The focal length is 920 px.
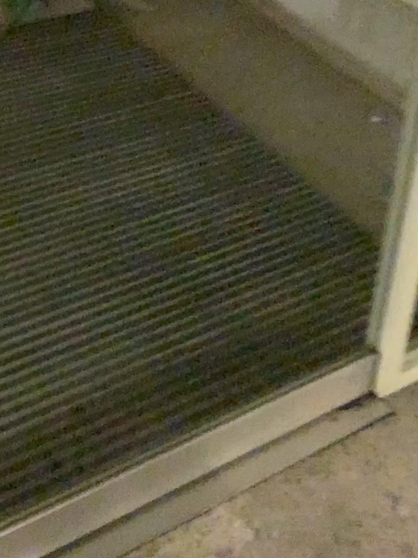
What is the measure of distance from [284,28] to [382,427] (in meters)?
1.70

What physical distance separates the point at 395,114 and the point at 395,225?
113cm

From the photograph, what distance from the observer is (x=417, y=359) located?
1718 millimetres

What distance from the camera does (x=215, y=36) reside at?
292cm

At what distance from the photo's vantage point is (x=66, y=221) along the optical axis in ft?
7.16

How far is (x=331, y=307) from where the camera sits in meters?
1.97

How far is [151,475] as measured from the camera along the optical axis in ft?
5.06

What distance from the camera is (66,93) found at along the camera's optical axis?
2.64 m

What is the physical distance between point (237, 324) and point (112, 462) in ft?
1.51

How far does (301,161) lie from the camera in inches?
94.8

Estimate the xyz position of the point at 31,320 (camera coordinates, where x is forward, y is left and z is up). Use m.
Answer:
(1.93, 0.36, -0.09)

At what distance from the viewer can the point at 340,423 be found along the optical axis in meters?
1.70

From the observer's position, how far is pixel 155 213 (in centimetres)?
222

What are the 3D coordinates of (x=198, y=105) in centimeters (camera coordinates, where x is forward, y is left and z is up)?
(260, 3, 49)

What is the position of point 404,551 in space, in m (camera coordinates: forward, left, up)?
(1.50, -0.32, -0.45)
